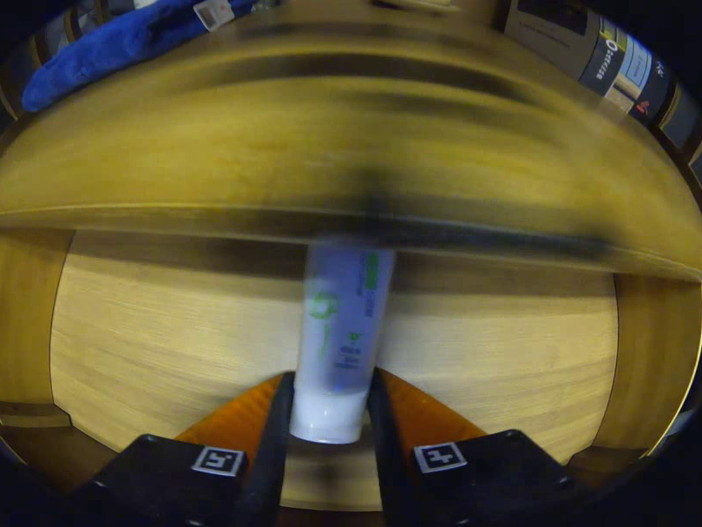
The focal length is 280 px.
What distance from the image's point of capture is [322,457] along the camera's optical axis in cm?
12.9

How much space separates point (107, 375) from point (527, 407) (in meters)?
0.27

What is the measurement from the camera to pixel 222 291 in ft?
0.41

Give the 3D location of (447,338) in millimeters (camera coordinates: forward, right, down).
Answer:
(129, 48, 41)

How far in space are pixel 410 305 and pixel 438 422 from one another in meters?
0.06

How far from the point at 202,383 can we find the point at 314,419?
0.07 metres

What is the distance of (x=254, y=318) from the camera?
0.411 ft

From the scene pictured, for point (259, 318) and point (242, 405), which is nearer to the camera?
point (242, 405)

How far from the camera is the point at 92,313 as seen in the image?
0.12 metres

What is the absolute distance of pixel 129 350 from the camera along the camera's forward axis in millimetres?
120

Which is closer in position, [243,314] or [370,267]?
[370,267]

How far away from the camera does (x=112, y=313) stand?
0.12 m

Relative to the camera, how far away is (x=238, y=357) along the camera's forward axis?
0.405 feet

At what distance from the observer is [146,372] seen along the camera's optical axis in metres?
0.12

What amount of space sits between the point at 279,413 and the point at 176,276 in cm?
9.1

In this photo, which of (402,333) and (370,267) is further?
(402,333)

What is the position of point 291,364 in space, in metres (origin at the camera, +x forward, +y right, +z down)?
(0.125, -0.027, 0.055)
